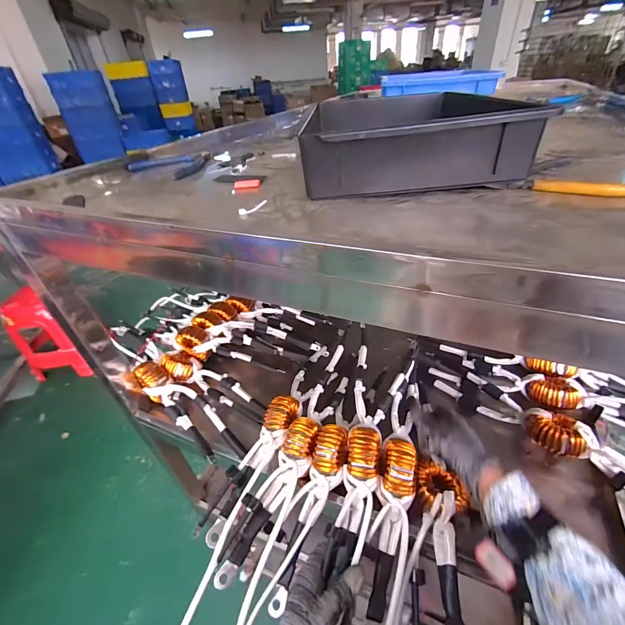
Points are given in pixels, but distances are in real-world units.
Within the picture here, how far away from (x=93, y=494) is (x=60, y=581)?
0.898 ft

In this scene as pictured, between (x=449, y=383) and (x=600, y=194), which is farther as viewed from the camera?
(x=449, y=383)

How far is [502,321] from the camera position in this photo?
200 millimetres

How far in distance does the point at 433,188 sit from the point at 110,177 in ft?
1.462

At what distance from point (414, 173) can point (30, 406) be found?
2206 mm

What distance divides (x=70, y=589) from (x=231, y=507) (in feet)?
4.146

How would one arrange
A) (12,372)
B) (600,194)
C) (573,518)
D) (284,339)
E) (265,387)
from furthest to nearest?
(12,372)
(265,387)
(284,339)
(573,518)
(600,194)

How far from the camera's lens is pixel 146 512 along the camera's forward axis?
1.268 meters

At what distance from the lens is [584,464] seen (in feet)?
1.617

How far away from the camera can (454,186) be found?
32.0 cm

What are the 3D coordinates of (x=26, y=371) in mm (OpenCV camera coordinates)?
(-1641, 338, 1813)

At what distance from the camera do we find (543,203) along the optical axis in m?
0.284

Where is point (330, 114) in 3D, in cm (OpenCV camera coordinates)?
(3.3, -36.4, 58.0)

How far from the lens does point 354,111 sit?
58.3cm

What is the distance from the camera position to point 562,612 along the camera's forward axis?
285 mm

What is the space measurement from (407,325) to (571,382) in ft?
1.611

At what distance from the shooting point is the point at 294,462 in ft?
1.410

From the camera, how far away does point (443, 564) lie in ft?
1.215

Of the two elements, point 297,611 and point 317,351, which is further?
point 317,351

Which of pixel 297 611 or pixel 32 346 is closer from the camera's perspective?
pixel 297 611

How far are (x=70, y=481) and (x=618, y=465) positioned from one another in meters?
1.838

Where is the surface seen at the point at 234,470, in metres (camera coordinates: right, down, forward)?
(-0.105, 0.213, 0.425)

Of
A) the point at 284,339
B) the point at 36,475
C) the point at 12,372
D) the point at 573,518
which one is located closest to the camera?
the point at 573,518
